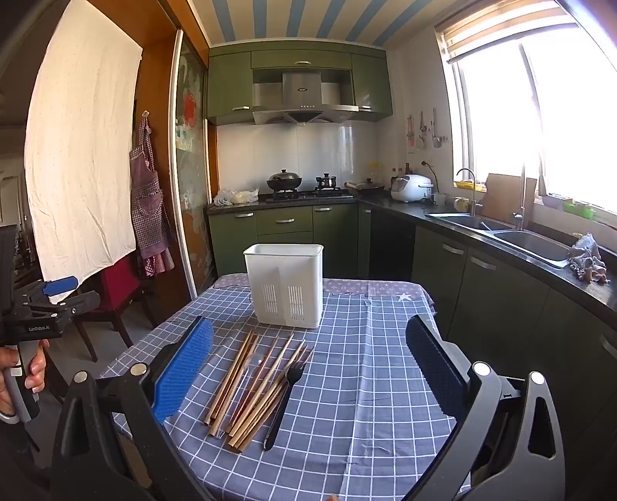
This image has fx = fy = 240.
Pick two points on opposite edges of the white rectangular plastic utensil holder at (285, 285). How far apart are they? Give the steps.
Actual span ≈ 16.7 cm
Opposite edges: (283, 243), (283, 325)
Span in the image = 325 − 243 = 82 px
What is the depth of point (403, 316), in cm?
47.6
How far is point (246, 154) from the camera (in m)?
2.22
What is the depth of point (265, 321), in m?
0.48
